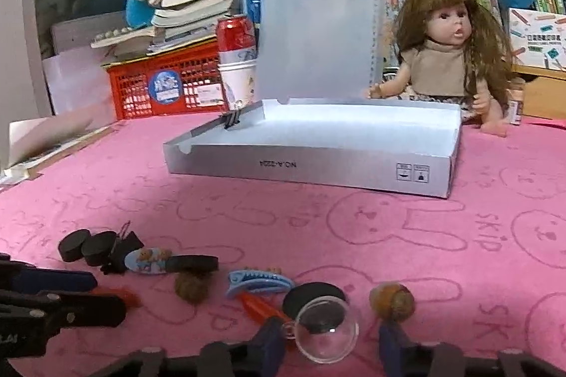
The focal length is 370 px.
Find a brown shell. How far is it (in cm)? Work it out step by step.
Position in the image: (392, 301)
Endpoints: (381, 283), (403, 321)
Apparent size = √((403 − 381)² + (321 − 283)²) = 44 px
Actual size ≈ 2.2 cm
Depth = focal length × actual size / apparent size = 370 × 2.2 / 44 = 18.5 cm
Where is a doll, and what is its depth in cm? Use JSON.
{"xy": [445, 50], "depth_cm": 46.2}
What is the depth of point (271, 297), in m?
0.204
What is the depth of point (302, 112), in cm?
52.8
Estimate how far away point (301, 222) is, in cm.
27.3
